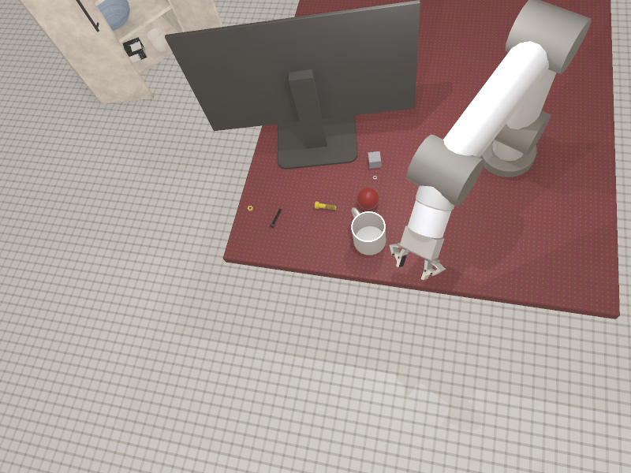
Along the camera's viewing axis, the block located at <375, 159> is 1.3 meters out.
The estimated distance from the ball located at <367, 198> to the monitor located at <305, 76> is 0.3 meters.
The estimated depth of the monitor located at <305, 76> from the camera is 1.2 meters.
